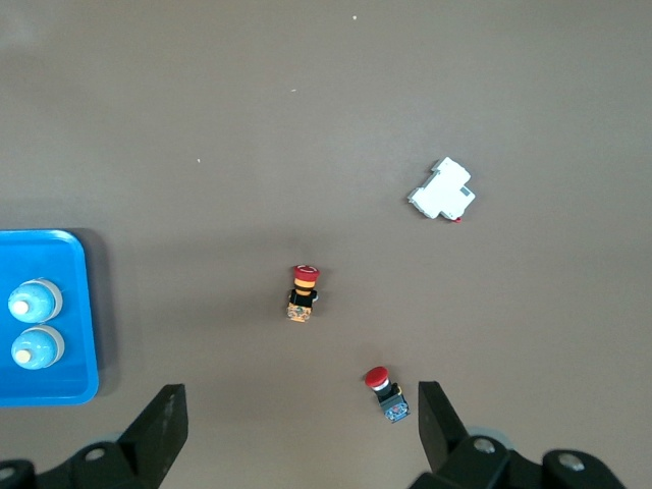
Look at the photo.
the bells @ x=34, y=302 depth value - 0.55 metres.
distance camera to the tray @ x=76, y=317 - 0.59 metres.
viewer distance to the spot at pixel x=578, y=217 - 0.57 metres.
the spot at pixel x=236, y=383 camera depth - 0.61 metres.
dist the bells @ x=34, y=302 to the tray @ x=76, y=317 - 0.06 metres.
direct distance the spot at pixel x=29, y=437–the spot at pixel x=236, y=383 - 0.35 metres.
